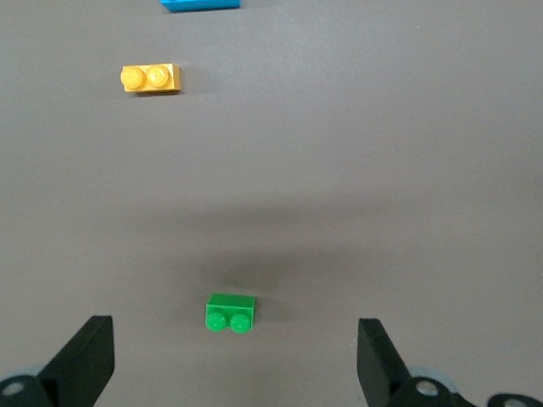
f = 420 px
What would the green brick @ (x=229, y=310) measure tip to tip?
[a] 9.9 centimetres
[b] 6.3 centimetres
[c] 4.1 centimetres
b
For this image, determine the depth of the yellow block @ (x=152, y=77).
[a] 50.0 centimetres
[b] 6.9 centimetres
[c] 13.3 centimetres
[d] 25.8 centimetres
a
For my lab report, what is the width of the green brick @ (x=229, y=310)?
[a] 4.3 centimetres
[b] 8.0 centimetres
[c] 1.2 centimetres
[d] 2.3 centimetres
a
What's the as-the-crow-flies distance from the green brick @ (x=229, y=310) to the yellow block @ (x=152, y=77)?
[a] 31.4 centimetres
[b] 22.0 centimetres
[c] 15.3 centimetres
a
How far does the green brick @ (x=229, y=310) lie from the point of view of this shot?
[a] 54.7 centimetres
[b] 190.8 centimetres
[c] 356.2 centimetres
[d] 102.2 centimetres
a
